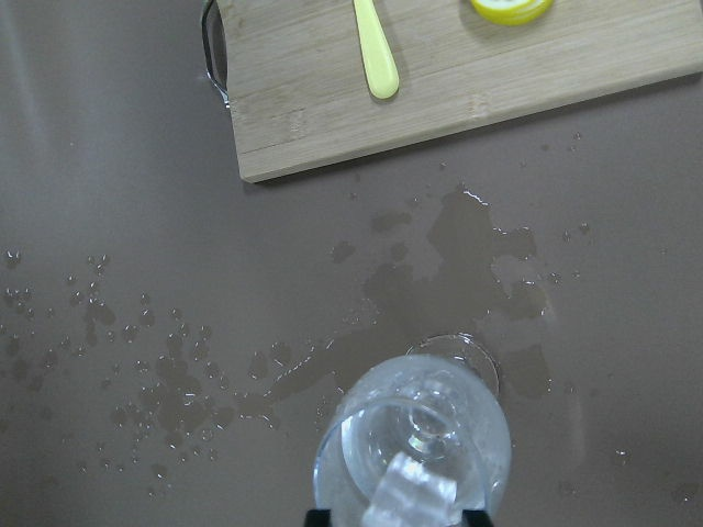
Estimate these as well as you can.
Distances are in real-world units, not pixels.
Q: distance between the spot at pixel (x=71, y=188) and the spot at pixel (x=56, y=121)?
Approx. 6.6 centimeters
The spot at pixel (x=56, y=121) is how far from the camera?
Approx. 46.9 centimeters
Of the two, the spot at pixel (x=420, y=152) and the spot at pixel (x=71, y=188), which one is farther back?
The spot at pixel (x=71, y=188)
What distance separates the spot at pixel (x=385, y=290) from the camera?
Approx. 38.6 centimeters
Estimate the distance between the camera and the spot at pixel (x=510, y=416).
Approx. 35.7 centimeters
